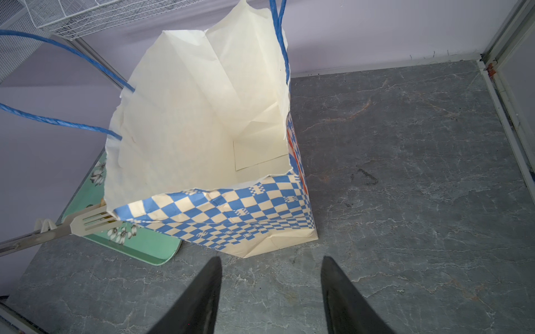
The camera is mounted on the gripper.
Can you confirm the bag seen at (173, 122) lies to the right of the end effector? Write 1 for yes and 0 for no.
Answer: 0
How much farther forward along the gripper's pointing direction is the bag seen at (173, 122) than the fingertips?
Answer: I'd say 22.6 centimetres.
